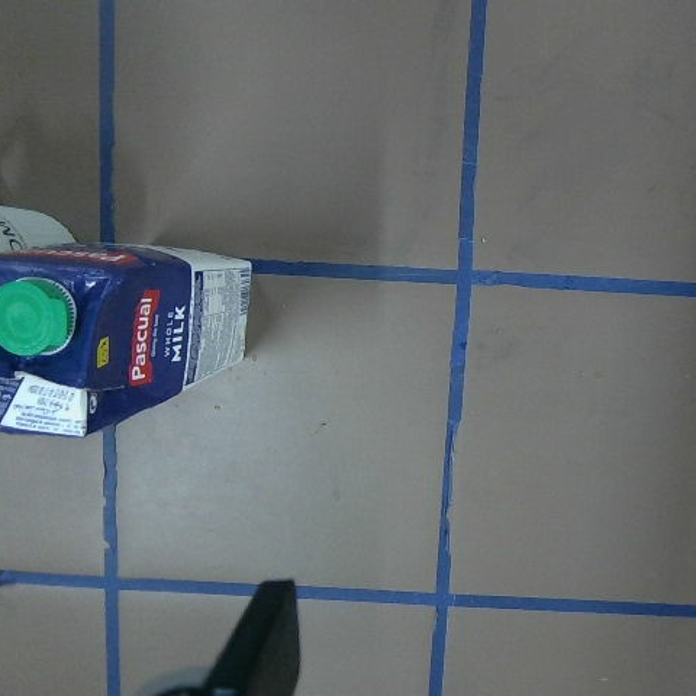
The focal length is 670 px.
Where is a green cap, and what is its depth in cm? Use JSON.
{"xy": [31, 312], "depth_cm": 27.1}
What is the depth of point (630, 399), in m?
0.483
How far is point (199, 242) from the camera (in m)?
0.464
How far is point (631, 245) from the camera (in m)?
0.466
